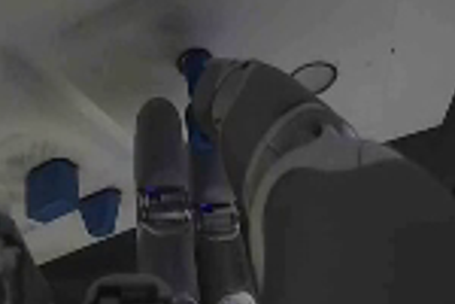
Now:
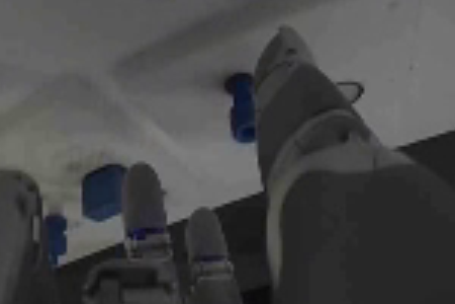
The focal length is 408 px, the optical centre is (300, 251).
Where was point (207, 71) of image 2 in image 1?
[155, 44]
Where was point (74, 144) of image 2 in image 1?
[14, 134]
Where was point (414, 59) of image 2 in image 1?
[393, 39]
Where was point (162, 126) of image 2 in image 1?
[110, 113]
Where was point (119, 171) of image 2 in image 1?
[66, 166]
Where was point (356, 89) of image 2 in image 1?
[329, 72]
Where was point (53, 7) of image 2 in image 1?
out of view
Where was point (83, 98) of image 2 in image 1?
[19, 80]
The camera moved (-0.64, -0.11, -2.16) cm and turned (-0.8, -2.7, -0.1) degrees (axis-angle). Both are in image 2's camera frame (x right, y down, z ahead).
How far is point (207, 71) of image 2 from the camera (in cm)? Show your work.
Same point in image 1: (155, 44)
Lens distortion: too large to triangulate
Depth by eye ~ 14.2 cm
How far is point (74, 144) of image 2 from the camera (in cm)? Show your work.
Same point in image 1: (14, 134)
Lens distortion: too large to triangulate
Depth by eye ~ 16.1 cm
